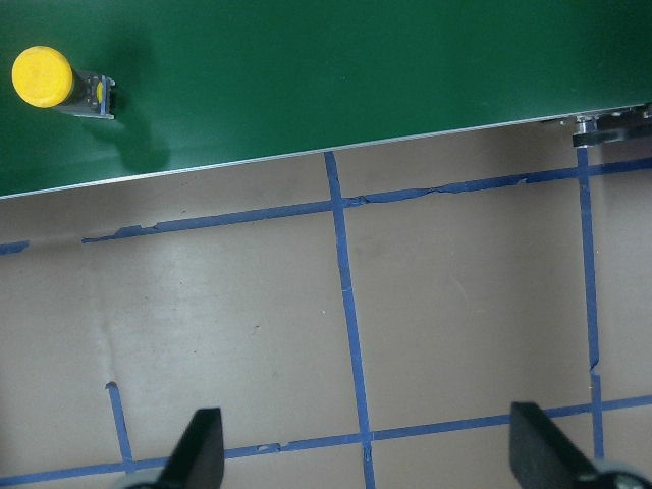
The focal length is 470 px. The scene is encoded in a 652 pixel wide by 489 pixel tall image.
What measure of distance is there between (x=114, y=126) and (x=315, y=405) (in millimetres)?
318

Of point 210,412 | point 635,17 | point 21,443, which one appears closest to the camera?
point 210,412

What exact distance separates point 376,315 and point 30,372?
0.351 metres

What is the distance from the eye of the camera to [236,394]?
1.567 feet

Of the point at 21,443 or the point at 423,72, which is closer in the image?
the point at 423,72

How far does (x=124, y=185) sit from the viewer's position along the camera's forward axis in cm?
45.0

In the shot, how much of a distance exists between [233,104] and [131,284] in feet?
0.693

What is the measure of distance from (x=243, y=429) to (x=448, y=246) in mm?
277

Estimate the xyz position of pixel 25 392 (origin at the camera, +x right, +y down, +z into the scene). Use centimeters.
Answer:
(-30.5, 15.0, 47.5)

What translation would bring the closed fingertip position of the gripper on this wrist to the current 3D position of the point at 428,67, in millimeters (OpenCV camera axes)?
(66, -195, 208)

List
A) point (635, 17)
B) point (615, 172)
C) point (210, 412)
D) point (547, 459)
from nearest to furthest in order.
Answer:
point (547, 459) → point (210, 412) → point (635, 17) → point (615, 172)

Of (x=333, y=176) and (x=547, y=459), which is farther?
(x=333, y=176)

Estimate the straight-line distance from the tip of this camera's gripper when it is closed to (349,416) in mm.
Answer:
342

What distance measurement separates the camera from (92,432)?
0.481 metres

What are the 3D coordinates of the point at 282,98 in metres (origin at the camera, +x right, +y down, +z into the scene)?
(-0.035, -0.114, 0.369)

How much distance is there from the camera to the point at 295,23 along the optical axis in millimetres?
363

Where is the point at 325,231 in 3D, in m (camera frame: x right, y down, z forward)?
(-0.003, -0.012, 0.457)

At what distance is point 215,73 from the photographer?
367 millimetres

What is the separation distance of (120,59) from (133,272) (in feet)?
0.647

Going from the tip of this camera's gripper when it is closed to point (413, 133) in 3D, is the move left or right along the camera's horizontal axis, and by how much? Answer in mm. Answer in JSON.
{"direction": "right", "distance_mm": 55}

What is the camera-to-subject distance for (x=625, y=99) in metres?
0.371

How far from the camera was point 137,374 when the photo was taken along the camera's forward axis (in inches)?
18.65

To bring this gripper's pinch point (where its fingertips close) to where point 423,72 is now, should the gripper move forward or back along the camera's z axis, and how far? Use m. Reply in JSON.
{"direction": "forward", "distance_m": 0.208}

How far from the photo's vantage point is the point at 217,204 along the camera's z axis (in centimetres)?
45.3

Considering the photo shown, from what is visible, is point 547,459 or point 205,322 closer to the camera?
point 547,459

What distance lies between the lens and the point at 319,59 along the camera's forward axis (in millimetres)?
366

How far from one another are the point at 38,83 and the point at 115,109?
68mm
